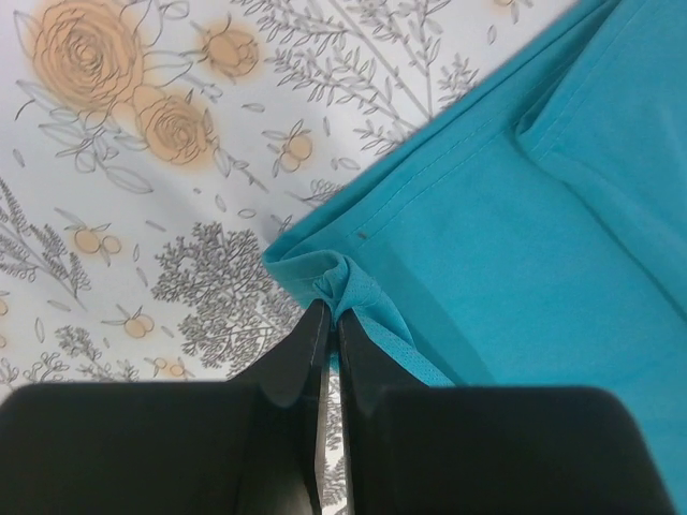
Is it more than 30cm from the camera to the fabric at <483, 215>? Reply YES or NO.
Answer:
NO
Is it more than 7.4cm from the camera to the surface at <408, 107>? Reply YES or NO.
Answer:
YES
Is it more than 42cm from the camera to the surface at <208, 249>? Reply YES or NO.
Answer:
NO
Is it more than 12cm from the camera to the surface at <593, 226>? Reply YES or NO.
Answer:
YES
Is it more than 10cm from the camera to the surface at <230, 287>? Reply YES or NO.
Answer:
YES
Is it more than 20cm from the camera to the surface at <174, 49>? Reply YES or NO.
Answer:
NO
Give the depth of the surface at <83, 42> relative to the camera.
Answer:
16.1cm
